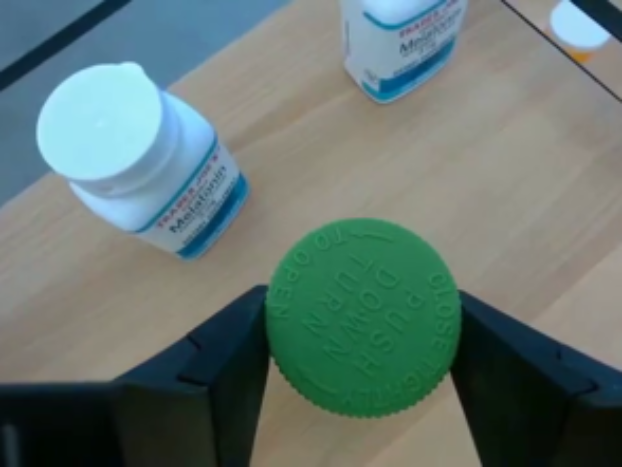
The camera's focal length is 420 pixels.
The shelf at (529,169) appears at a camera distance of 7.7 inches.
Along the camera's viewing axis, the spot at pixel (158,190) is 5.5 inches out.
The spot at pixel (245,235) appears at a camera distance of 7.8 inches.
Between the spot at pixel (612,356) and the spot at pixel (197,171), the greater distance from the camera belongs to the spot at pixel (612,356).
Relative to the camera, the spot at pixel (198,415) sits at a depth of 2.0 inches.
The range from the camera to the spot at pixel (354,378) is 3.6 inches.
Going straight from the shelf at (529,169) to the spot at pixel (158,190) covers 6.4 inches.
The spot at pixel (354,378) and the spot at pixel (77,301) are 6.0 inches apart.
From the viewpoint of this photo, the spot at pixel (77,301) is 7.6 inches away.
